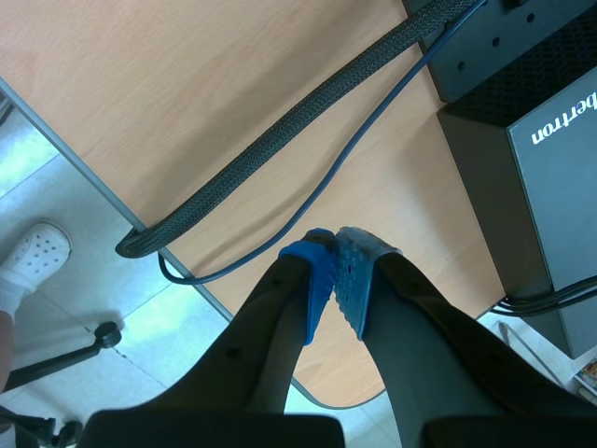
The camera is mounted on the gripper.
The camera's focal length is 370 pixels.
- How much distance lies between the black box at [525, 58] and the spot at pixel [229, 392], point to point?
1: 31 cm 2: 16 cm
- 1
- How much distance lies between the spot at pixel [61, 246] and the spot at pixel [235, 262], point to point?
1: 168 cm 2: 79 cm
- 2
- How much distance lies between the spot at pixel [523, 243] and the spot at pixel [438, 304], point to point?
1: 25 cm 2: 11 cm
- 1
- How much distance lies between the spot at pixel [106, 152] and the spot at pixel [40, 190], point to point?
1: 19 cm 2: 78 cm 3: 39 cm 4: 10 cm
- 2
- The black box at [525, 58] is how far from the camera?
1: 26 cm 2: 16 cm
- 1
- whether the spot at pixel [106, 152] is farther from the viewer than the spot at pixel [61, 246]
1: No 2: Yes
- 1
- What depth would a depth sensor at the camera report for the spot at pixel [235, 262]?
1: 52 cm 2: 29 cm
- 2
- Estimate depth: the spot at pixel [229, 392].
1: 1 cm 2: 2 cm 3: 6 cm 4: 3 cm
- 3
